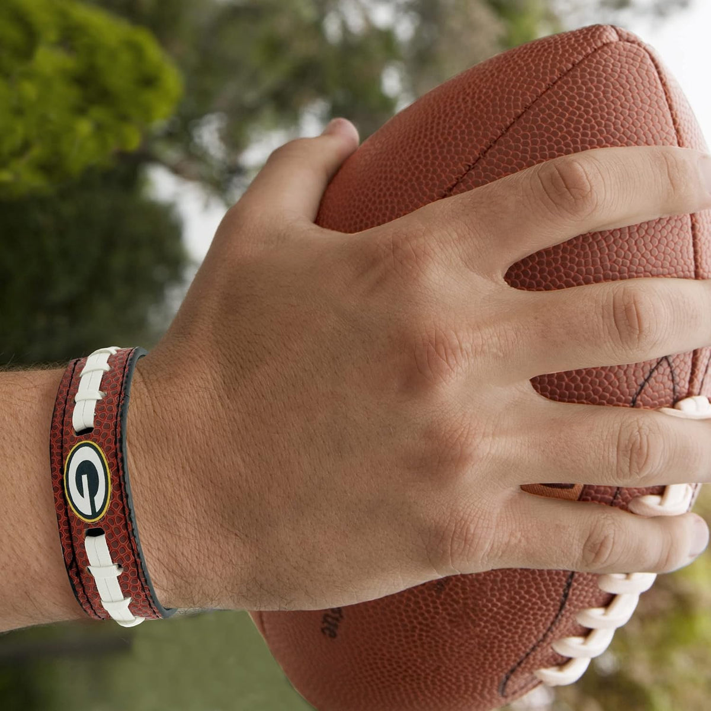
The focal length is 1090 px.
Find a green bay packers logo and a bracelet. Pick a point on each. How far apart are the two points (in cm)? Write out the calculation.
Green bay packers logo: pixel (87, 481), depth: about 26.2 cm
Bracelet: pixel (99, 489), depth: about 26.2 cm
Difference in the image plane: about 0.3 cm
Depth difference = 26.2 - 26.2 = 0.0 cm
Straight-line distance = sqrt(difference in the image plane^2 + depth difference^2) = sqrt(0.3^2 + 0.0^2) = 0.3 cm
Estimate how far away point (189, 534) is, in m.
0.267
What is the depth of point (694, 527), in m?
0.292
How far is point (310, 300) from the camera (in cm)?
27.0
